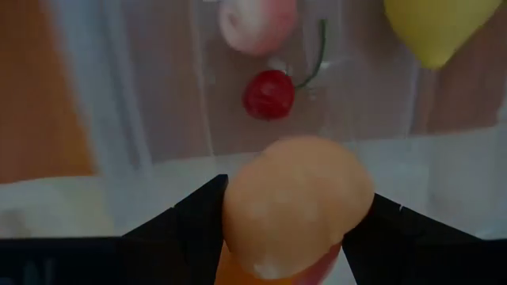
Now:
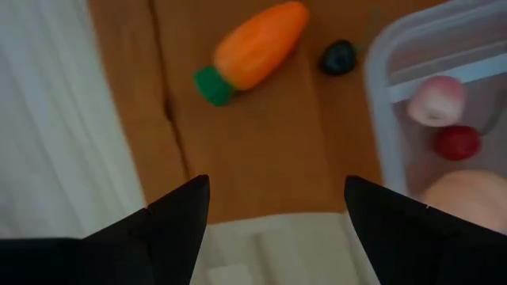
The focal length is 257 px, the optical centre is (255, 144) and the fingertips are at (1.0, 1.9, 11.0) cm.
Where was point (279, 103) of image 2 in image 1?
out of view
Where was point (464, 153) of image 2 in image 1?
[279, 109]
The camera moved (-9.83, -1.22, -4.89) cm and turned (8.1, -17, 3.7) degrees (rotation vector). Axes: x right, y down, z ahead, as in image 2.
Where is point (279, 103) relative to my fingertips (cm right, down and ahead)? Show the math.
In image 1: out of view, so can't triangulate
Depth by eye ≈ 20.0 cm
Right of the camera = (x − centre x) × depth ÷ focal length = (279 − 255) × 20.0 ÷ 257 = 1.9 cm
Down from the camera = (y − centre y) × depth ÷ focal length = (103 − 144) × 20.0 ÷ 257 = -3.2 cm
From the fingertips = (right, down, depth) − fingertips = (1.9, -3.2, 20.0) − (1.0, 1.9, 11.0) = (0.9, -5.1, 9.0) cm
If I closed now, would that point be between the fingertips? no
